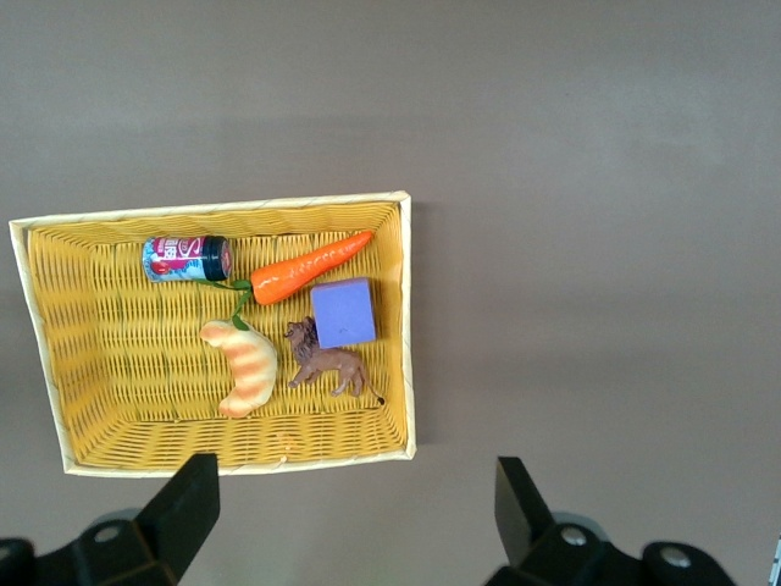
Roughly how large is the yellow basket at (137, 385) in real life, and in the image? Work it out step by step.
Real size ≈ 38.5 cm
Opposite edges: (40, 352), (409, 326)
Size in pixels = √((409 − 40)² + (352 − 326)²) = 370 px
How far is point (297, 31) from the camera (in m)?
0.493
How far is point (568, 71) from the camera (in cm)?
51.4
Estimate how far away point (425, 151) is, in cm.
52.4
